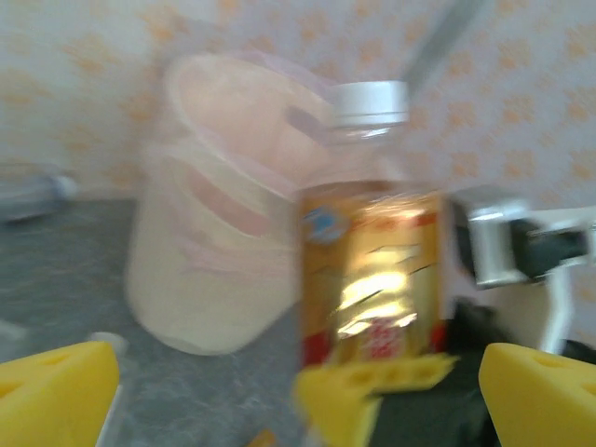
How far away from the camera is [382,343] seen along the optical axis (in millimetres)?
153

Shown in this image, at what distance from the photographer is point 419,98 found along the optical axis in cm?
73.8

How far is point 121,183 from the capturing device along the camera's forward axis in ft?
1.972

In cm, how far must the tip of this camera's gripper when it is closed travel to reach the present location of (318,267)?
6.7

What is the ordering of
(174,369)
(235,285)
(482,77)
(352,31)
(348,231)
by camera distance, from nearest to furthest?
(348,231) → (235,285) → (174,369) → (352,31) → (482,77)

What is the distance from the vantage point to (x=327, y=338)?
0.158 meters

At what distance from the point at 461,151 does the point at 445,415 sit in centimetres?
64.2

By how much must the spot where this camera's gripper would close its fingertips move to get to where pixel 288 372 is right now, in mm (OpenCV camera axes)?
(-9, 181, 435)

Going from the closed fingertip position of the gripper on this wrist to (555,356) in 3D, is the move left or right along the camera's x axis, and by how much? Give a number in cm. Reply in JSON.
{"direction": "right", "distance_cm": 5.8}

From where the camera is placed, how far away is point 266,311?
42.1 cm

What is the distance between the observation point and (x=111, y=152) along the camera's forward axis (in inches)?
21.57

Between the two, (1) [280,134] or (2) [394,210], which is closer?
(2) [394,210]

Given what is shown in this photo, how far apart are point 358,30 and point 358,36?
12 millimetres

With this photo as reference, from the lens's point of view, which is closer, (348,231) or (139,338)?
(348,231)

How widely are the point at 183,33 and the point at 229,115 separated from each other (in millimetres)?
122

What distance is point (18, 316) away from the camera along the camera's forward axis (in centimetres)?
40.9

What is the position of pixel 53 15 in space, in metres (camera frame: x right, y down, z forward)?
(-0.257, -0.224, 0.389)

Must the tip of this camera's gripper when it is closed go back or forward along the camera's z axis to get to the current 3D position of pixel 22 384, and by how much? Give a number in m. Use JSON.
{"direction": "back", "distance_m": 0.025}

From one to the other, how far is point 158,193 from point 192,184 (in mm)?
52

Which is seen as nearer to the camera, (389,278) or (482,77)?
(389,278)

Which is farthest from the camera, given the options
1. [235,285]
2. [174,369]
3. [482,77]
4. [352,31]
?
[482,77]

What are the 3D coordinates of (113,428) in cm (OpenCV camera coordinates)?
(-18.9, 21.5, 38.1)

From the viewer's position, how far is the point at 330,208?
0.495ft

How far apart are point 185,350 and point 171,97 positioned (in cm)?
31.8

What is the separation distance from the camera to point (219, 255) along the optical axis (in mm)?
324

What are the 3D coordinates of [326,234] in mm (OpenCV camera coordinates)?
(14, 4, 153)

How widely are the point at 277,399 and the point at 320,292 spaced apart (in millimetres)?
394
